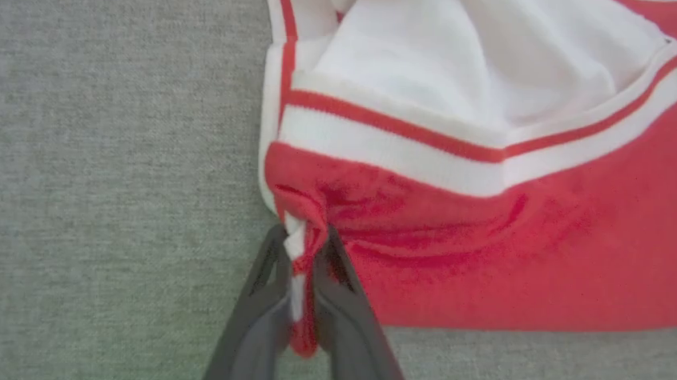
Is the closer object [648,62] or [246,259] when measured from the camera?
[246,259]

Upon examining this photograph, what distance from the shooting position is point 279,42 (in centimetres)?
12.6

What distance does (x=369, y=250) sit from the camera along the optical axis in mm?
109

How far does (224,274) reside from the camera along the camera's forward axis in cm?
10.1

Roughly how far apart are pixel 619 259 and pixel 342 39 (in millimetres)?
110

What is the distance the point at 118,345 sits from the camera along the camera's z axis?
0.09 m

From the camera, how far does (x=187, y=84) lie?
116mm

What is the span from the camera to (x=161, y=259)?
98 mm

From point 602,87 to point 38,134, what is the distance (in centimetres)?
17.1

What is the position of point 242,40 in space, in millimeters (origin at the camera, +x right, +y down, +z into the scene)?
(-31, -49, 125)

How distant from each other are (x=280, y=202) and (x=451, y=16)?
7.0 cm

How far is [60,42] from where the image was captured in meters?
0.11

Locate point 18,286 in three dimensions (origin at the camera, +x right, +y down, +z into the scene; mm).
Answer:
(-82, 25, 89)

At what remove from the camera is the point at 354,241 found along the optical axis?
0.355ft

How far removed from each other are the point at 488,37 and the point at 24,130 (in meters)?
0.14

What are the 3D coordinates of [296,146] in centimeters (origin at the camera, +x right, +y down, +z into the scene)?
(-1.0, -1.1, 9.5)

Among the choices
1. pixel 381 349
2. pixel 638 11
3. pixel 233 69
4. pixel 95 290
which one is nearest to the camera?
pixel 381 349

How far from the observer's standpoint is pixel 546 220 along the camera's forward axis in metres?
0.13

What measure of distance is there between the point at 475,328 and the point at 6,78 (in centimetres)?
15.7

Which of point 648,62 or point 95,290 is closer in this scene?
point 95,290

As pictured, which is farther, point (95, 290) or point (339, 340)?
point (95, 290)

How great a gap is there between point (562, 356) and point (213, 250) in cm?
10.4

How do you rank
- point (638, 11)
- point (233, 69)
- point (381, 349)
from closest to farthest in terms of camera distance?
1. point (381, 349)
2. point (233, 69)
3. point (638, 11)
